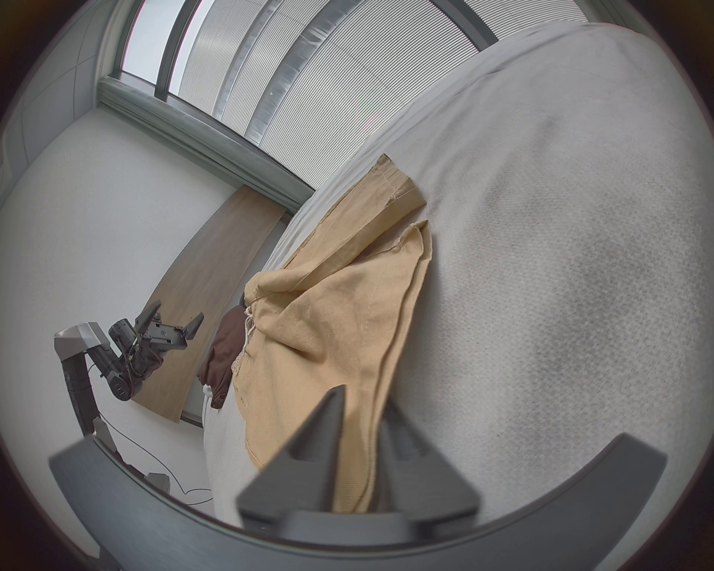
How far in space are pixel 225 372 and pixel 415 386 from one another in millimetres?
551

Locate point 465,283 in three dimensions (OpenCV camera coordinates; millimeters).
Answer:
(53, -2, 86)

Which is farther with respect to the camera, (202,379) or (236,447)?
(202,379)

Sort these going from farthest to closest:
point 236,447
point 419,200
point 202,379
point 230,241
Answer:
point 230,241 → point 202,379 → point 236,447 → point 419,200

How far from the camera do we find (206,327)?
82.5cm

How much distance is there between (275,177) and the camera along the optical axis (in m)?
1.15

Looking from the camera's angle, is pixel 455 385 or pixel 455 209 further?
pixel 455 209

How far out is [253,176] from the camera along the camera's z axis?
1140 mm

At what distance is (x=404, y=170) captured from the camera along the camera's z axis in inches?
8.57

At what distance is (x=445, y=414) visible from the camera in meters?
0.06

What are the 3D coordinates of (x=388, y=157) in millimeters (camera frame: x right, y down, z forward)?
(54, -217, 287)

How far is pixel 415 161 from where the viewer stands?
0.21 metres

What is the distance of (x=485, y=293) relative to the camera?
0.07 meters

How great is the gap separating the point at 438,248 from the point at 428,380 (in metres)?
0.07

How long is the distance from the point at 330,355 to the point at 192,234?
134.8 cm

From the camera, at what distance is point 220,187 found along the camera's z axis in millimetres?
1172

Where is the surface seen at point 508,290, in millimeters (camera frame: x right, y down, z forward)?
(63, 2, 66)

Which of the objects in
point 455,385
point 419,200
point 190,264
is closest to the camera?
point 455,385

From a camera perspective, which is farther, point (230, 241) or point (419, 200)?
point (230, 241)

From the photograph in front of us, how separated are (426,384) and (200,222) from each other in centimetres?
146.7

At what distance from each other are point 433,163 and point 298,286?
0.608 feet

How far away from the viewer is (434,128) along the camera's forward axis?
0.730ft

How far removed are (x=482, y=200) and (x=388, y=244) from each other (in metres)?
0.08
